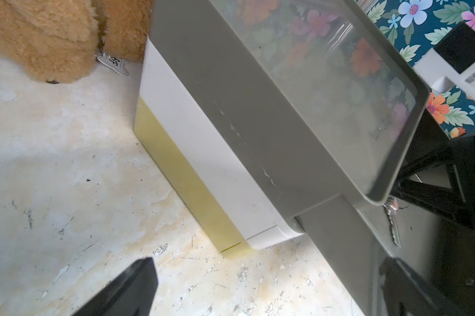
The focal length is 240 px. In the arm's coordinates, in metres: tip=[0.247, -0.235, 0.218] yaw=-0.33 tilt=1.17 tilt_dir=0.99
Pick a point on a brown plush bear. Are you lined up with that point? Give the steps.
Brown plush bear: at (24, 14)
Where the gripper would land if it went straight down: (168, 303)
Offset right in the picture ≈ -0.184 m
Offset up in the picture ≈ 0.185 m
Picture right, in the arm's axes = (cos(yaw), sin(yaw)) = (cos(-0.33), sin(-0.33)) = (0.946, -0.324)
Picture up, in the arm's axes = (-sin(yaw), cos(yaw)) = (0.324, 0.946)
Move = offset right × picture right + offset up × picture up = -0.184 × (0.946, -0.324) + 0.185 × (0.324, 0.946) = (-0.114, 0.235) m
Goal = tip + move = (0.247, -0.235) + (-0.114, 0.235) = (0.133, 0.000) m
Distance to move = √((-0.114)² + 0.235²) = 0.261 m
Lined up (within 0.02 m)? 0.261 ≥ 0.02, so no
